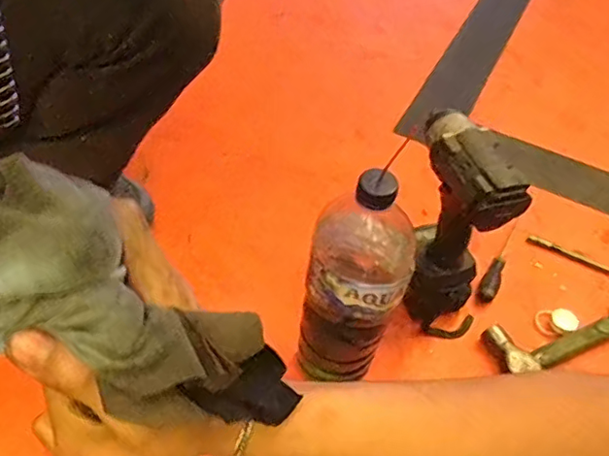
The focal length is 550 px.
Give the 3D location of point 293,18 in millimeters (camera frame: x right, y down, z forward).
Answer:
(-25, -475, 1252)

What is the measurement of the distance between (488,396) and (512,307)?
1.634ft

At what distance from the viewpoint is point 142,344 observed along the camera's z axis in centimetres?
20.8

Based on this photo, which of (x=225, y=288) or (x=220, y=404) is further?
(x=225, y=288)

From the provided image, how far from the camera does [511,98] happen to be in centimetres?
112.2

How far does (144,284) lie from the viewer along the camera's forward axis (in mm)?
241

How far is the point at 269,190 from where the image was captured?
2.812 ft

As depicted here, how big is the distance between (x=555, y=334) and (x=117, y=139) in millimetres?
610

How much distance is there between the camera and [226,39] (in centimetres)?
126.7

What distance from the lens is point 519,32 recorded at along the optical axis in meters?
1.131

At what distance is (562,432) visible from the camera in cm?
27.4

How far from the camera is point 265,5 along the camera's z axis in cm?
128.6

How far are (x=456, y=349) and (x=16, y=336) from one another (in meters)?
0.585

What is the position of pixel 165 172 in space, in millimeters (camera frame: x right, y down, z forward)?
(-216, -87, 844)

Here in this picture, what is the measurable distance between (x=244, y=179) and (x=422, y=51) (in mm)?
534

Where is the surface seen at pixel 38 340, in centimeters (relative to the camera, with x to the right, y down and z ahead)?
(-10.3, 4.3, 20.8)

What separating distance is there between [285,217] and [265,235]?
4.6 centimetres

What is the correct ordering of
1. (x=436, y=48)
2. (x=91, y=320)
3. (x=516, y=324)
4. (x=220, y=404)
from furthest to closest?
(x=436, y=48)
(x=516, y=324)
(x=220, y=404)
(x=91, y=320)

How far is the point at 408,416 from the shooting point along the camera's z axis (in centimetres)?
27.8

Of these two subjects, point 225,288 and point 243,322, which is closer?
point 243,322

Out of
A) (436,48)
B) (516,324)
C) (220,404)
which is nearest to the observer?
(220,404)

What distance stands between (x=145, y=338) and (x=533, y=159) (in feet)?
3.043
